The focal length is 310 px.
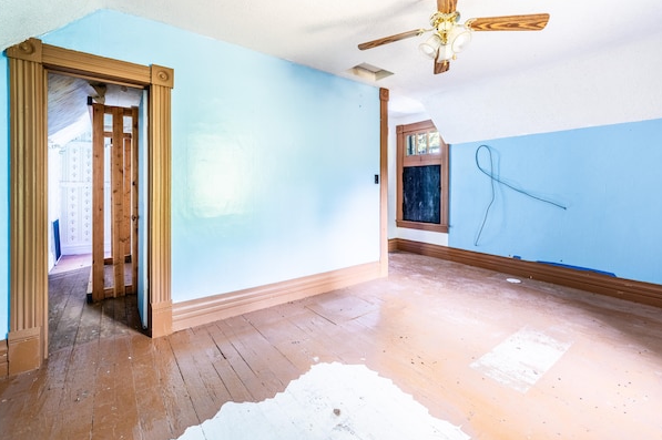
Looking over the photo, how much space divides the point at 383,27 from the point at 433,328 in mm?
2583

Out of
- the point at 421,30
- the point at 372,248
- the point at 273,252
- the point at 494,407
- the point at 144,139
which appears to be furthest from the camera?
the point at 372,248

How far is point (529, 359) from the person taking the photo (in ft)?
7.27

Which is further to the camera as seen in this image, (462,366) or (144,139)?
(144,139)

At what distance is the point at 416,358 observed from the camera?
88.4 inches

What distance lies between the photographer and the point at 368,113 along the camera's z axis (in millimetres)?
4044

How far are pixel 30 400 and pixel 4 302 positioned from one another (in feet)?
2.22

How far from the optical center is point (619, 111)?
3.34m

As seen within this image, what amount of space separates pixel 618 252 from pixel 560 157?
1.28 m

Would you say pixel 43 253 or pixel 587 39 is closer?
pixel 43 253

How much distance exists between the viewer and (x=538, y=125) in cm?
403

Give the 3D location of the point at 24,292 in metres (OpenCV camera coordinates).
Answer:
(-1.98, 0.47, 2.11)

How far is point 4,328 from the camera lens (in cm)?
208

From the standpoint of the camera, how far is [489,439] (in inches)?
59.1

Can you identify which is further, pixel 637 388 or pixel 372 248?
pixel 372 248

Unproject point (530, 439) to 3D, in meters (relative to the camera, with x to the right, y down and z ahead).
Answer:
(0.97, 1.06, 1.50)

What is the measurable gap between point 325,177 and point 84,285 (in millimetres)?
3328

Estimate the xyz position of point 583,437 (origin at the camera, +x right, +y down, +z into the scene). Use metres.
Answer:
(1.23, 1.06, 1.51)

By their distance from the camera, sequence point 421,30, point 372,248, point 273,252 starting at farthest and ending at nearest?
point 372,248 > point 273,252 > point 421,30

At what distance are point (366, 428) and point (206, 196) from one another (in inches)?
85.4

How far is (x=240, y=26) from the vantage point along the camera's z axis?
2561 mm

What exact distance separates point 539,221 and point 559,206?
0.30 meters

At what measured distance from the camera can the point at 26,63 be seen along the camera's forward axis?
2051 millimetres
